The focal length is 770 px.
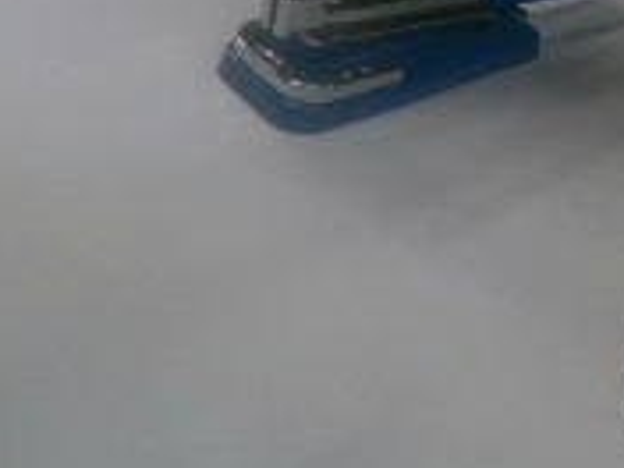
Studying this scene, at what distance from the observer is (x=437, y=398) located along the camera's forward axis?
0.649 ft

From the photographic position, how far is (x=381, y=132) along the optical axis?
28.1 cm

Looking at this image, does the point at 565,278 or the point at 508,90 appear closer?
the point at 565,278

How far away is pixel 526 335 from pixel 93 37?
0.651ft

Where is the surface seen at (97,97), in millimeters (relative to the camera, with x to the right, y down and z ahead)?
(-78, -49, 271)

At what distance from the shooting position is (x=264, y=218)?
9.33 inches

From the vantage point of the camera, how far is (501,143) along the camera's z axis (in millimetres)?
287

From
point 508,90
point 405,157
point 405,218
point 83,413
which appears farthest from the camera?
point 508,90

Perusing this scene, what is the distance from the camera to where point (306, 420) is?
0.610 ft

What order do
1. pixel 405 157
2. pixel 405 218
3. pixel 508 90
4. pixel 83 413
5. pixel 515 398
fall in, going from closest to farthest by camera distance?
pixel 83 413 → pixel 515 398 → pixel 405 218 → pixel 405 157 → pixel 508 90

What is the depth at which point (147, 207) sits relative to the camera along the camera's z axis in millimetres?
232

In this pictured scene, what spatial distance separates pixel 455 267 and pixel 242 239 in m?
0.06

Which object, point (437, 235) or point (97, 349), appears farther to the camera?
point (437, 235)

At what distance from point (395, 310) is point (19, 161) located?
126mm

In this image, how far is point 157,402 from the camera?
0.18 meters

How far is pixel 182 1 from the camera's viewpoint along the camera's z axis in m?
0.34

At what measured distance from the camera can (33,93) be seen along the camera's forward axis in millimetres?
267

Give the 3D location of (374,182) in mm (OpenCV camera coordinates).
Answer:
(19, -17, 259)

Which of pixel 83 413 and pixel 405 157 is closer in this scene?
pixel 83 413

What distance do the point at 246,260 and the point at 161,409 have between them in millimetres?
57

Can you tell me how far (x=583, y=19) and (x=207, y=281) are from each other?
248 millimetres

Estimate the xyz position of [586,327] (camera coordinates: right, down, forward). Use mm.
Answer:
(75, 26, 225)

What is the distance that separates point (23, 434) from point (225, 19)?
0.21 meters
